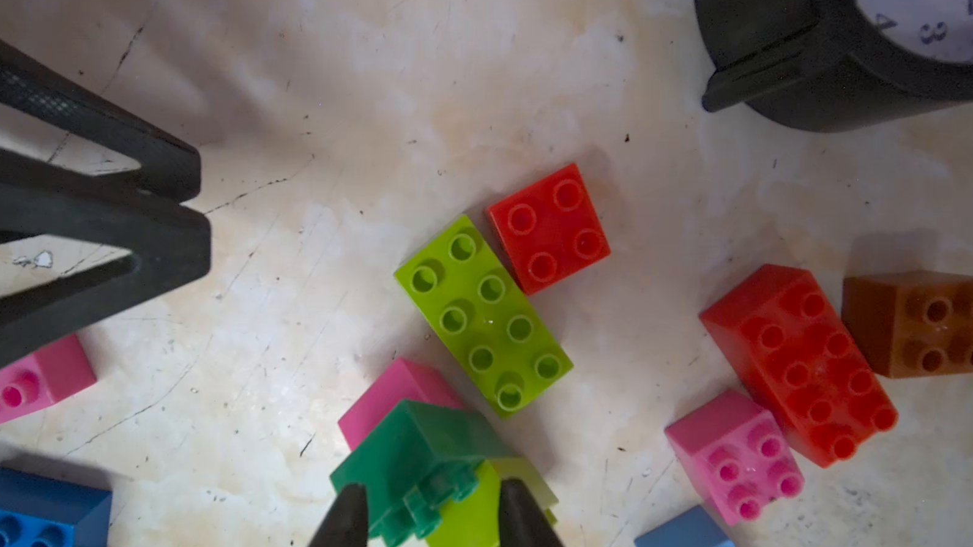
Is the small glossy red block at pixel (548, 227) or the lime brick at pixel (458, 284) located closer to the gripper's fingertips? lime brick
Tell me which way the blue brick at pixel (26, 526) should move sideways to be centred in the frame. right
